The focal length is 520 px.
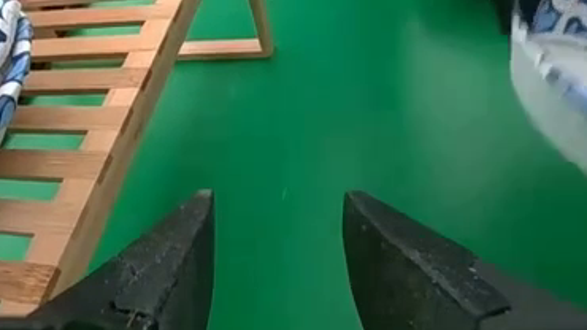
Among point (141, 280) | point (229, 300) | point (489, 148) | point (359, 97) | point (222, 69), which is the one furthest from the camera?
point (222, 69)

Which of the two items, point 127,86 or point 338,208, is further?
point 338,208

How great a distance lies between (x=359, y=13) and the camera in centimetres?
51.9

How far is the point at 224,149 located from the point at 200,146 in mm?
22

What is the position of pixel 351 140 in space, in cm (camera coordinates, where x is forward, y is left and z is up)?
(41.9, -4.5, 2.0)

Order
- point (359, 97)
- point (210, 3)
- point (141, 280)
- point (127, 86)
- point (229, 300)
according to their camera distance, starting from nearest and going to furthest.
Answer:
point (141, 280) < point (127, 86) < point (229, 300) < point (359, 97) < point (210, 3)

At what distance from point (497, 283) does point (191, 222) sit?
4.7 centimetres

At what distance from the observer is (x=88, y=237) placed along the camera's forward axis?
20.0 cm

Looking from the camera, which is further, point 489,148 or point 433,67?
point 433,67

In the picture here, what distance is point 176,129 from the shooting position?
456 millimetres

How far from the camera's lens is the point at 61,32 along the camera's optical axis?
28.8cm

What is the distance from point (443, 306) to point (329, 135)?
35.8 cm

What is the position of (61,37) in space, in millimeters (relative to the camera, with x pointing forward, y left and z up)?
(287, 138, 76)

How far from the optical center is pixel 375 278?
0.091 meters

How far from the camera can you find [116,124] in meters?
0.223

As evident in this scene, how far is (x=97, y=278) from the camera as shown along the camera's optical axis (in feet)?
0.222

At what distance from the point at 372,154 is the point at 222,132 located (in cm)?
12.9

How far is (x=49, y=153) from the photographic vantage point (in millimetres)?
217

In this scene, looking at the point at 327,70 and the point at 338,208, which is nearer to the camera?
the point at 338,208

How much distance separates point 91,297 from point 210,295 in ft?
0.126

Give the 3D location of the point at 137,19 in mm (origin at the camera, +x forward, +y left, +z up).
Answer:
(274, 87, 81)

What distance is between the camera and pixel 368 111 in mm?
435

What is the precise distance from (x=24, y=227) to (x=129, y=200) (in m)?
0.222
